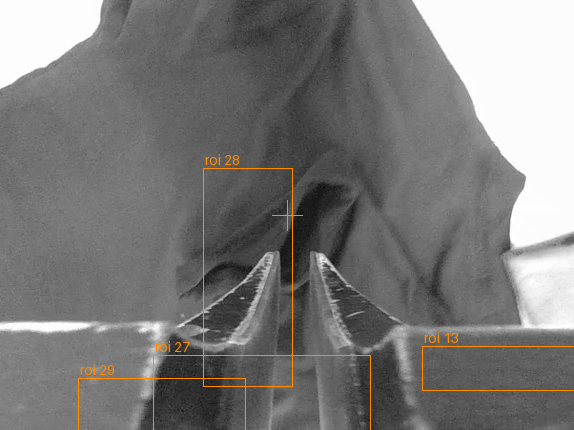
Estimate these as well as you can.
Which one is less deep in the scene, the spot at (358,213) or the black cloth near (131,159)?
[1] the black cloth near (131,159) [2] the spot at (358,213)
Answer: [2] the spot at (358,213)
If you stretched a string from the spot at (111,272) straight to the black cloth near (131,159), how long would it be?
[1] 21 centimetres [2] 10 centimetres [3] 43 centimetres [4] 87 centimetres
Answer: [2] 10 centimetres
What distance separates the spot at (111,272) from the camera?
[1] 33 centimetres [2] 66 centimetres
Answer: [1] 33 centimetres
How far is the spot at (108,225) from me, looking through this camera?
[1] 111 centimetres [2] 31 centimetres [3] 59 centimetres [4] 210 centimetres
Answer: [2] 31 centimetres
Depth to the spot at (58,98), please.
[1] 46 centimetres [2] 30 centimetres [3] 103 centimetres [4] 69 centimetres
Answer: [2] 30 centimetres
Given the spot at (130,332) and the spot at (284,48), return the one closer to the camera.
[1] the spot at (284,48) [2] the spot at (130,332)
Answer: [2] the spot at (130,332)
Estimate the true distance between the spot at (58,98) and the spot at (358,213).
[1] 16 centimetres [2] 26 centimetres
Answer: [2] 26 centimetres
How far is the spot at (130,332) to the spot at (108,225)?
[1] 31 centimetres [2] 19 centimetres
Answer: [1] 31 centimetres
